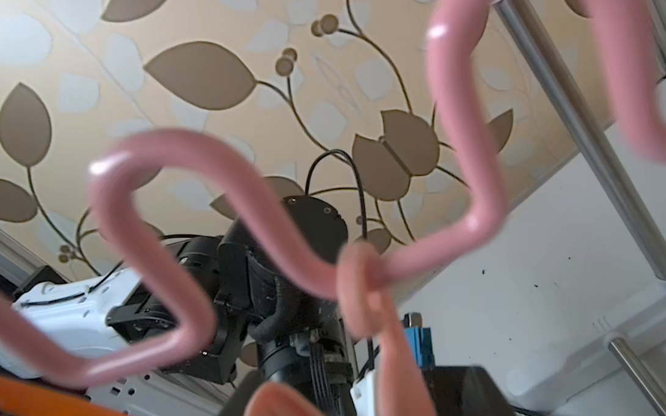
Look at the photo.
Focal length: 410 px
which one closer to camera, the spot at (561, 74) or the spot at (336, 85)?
spot at (561, 74)
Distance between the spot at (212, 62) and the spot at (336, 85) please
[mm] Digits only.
190
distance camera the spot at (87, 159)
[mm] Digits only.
671
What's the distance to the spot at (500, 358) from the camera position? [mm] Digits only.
526
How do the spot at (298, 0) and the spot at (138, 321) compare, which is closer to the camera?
spot at (138, 321)
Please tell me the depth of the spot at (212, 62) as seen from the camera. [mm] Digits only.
615
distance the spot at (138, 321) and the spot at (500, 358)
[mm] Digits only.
425
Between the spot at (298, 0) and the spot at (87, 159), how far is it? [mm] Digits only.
406
